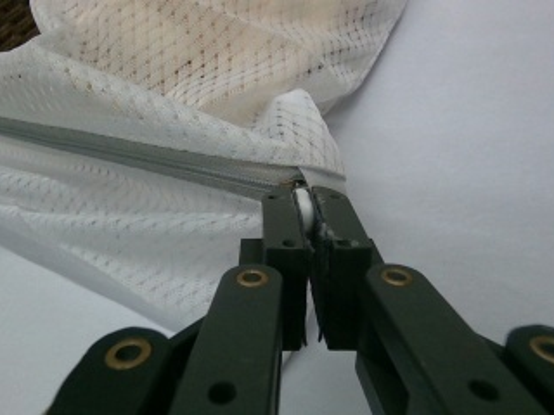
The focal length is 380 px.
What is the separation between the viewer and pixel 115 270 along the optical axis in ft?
0.55

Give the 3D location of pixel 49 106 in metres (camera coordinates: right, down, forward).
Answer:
(-0.111, -0.050, 0.184)

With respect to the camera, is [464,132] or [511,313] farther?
[464,132]

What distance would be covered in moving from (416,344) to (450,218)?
0.358 feet

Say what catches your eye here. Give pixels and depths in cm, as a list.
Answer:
- zipper [104, 149]: 18.0 cm

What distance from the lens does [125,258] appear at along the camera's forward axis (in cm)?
16.5

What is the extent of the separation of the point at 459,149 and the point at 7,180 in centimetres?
23.0

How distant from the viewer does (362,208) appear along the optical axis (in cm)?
16.6

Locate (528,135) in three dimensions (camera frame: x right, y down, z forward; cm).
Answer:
(11.0, -3.1, 16.2)

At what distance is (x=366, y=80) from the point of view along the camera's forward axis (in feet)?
0.72

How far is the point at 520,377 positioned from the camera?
53mm

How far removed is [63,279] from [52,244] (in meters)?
0.02

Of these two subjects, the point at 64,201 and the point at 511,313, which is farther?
the point at 64,201

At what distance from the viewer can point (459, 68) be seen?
202 millimetres

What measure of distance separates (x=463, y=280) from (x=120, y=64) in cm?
19.4

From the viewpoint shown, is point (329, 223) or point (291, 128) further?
point (291, 128)

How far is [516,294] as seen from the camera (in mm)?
124

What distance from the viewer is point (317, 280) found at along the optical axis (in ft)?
0.29
